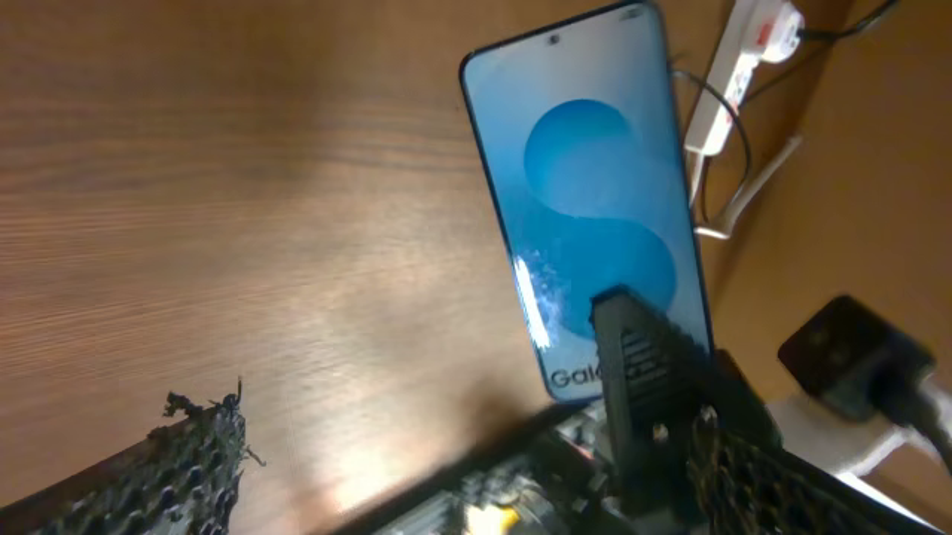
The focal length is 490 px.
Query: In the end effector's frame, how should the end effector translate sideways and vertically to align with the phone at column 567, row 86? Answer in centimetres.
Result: You'd move 3.4 centimetres to the right and 5.4 centimetres up.
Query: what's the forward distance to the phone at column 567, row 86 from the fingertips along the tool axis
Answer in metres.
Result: Approximately 0.116 metres.
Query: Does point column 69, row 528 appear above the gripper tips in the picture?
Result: No.
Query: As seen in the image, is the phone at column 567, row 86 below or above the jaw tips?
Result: In the image, the phone at column 567, row 86 is above the jaw tips.
